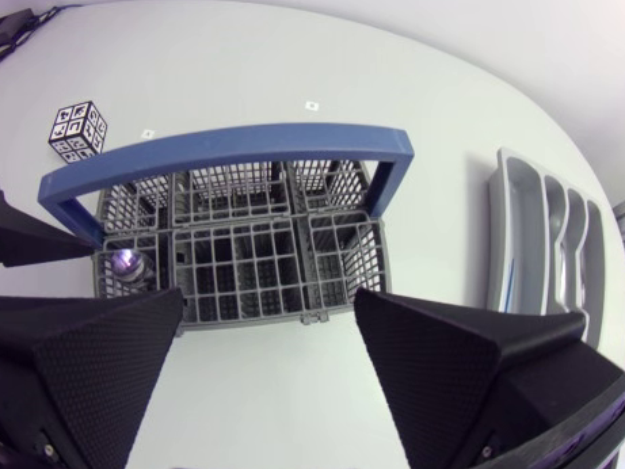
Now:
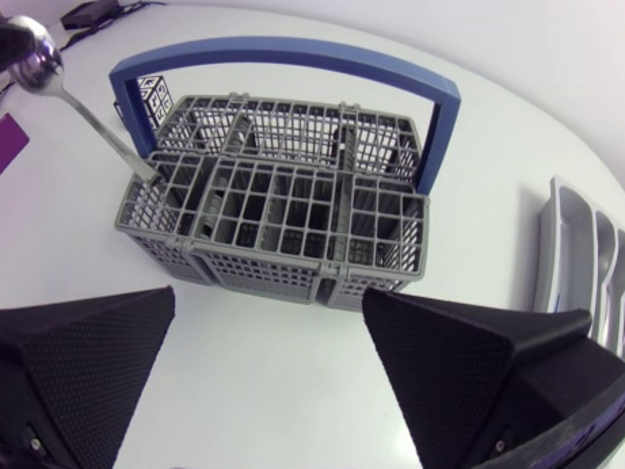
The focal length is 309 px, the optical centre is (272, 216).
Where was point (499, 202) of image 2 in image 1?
[447, 178]
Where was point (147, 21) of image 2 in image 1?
[66, 28]
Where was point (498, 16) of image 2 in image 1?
out of view
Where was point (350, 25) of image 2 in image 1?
[277, 2]
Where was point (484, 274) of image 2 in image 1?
[439, 252]
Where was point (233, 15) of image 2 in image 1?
[154, 8]
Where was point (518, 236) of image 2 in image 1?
[468, 209]
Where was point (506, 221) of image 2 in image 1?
[455, 196]
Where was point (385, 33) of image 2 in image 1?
[315, 7]
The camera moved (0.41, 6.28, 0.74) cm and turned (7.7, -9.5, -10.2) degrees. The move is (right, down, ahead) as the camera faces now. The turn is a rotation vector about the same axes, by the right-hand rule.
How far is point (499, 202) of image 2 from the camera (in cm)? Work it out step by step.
Same point in image 1: (447, 178)
Lens distortion: too large to triangulate
Depth ≈ 32.6 cm
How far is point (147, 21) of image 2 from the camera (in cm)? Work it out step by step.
Same point in image 1: (66, 28)
Lens distortion: too large to triangulate
Depth ≈ 66.8 cm
